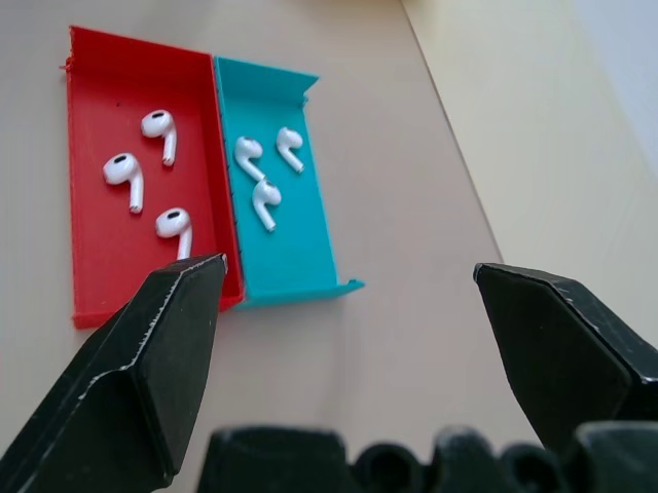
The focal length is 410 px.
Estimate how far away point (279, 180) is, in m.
0.27
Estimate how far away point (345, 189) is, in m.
0.30
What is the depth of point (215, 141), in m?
0.23
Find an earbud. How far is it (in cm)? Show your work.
Location: (158, 122)
Edge pixels: (149, 113), (175, 150)
Size in pixels = √((175 − 149)² + (150 − 113)²) = 45 px
Physical size ≈ 2.5 cm
Distance from the camera = focal length × physical size / size in pixels = 410 × 2.5 / 45 = 22.8 cm
